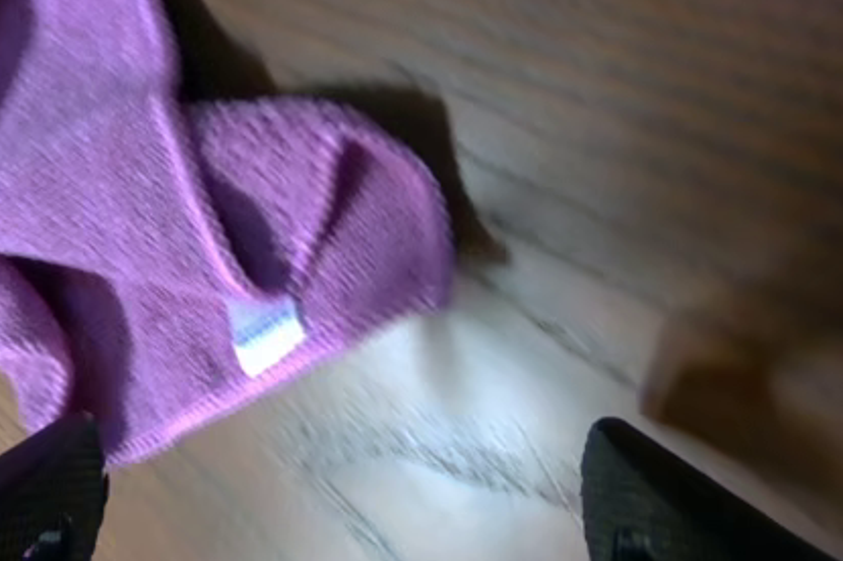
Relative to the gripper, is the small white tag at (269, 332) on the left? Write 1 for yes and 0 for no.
1
